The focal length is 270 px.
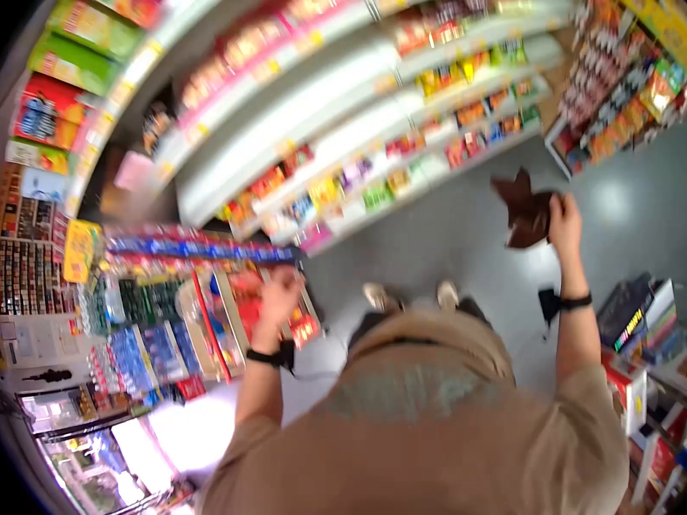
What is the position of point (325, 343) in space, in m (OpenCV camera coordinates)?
(-0.115, 0.530, 1.561)

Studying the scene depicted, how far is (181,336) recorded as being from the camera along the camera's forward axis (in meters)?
1.705

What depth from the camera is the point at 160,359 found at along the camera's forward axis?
1.478 meters

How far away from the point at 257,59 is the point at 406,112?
543mm

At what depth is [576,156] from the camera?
903 millimetres

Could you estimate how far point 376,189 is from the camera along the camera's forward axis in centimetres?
123.8

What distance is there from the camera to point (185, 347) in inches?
66.45

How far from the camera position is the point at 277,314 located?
1.580 feet

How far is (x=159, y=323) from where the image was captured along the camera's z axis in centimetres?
155.6

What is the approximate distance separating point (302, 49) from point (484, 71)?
2.194 feet

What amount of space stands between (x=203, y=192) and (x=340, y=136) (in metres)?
0.465

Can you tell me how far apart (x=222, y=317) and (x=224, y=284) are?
122 mm

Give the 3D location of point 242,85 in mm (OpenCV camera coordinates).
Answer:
(-190, -306, 378)

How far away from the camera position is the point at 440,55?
1.509ft

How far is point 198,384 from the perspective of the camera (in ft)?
5.886

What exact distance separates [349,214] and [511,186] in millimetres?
918

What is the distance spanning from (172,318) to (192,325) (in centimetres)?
109.5

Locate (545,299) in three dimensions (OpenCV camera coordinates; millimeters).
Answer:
(367, 84, 376)
